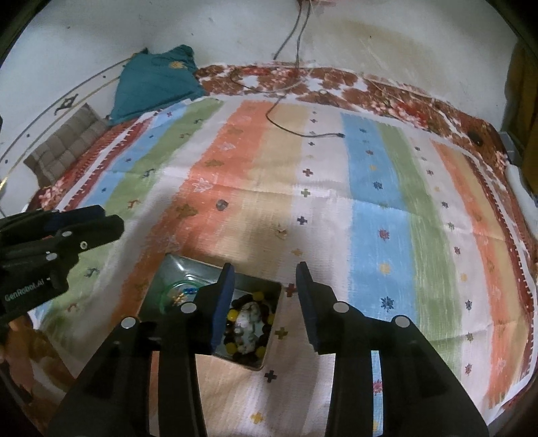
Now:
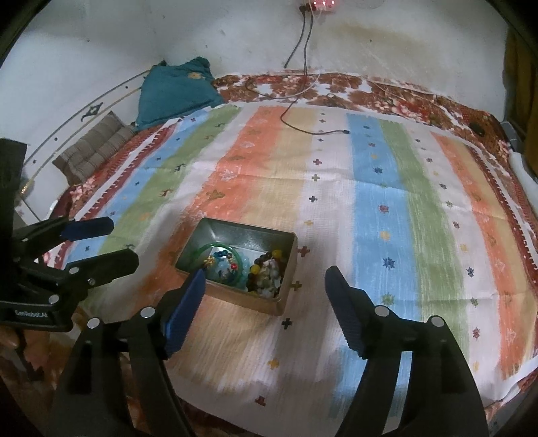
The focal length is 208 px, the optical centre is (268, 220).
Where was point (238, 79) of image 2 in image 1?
[222, 69]
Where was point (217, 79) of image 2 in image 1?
[200, 69]
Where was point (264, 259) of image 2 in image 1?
[243, 301]
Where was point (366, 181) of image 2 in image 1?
[365, 199]
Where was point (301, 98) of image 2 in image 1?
[291, 93]
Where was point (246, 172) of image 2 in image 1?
[224, 183]
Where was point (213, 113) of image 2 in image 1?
[192, 107]
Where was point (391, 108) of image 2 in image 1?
[388, 110]
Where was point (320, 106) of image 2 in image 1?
[311, 103]
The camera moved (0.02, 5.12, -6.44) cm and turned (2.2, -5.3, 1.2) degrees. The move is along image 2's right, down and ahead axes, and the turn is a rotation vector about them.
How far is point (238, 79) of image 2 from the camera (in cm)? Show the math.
Same point in image 1: (222, 69)
Lens distortion: too large to triangulate
Estimated depth ≈ 89.1 cm
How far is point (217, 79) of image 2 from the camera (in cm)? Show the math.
Same point in image 1: (200, 69)
Lens distortion: too large to triangulate
Estimated depth ≈ 93.4 cm
